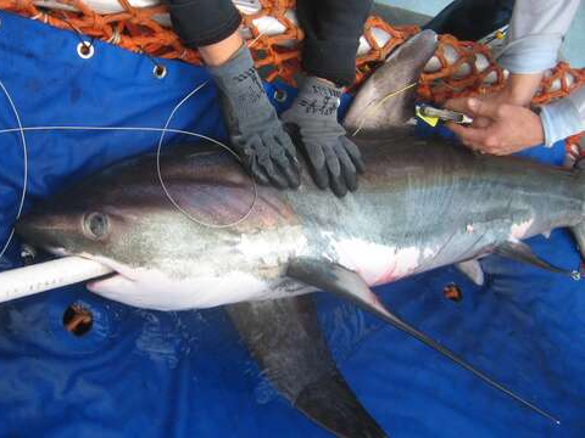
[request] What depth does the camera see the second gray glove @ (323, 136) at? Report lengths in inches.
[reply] around 48.8 in
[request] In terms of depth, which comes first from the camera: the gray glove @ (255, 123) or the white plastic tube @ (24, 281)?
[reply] the white plastic tube
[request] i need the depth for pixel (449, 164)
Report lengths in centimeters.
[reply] around 137.6 cm
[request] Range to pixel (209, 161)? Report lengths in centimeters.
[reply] around 119.0 cm
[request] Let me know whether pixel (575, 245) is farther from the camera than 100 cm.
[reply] yes
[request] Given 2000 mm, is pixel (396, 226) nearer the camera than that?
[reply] yes
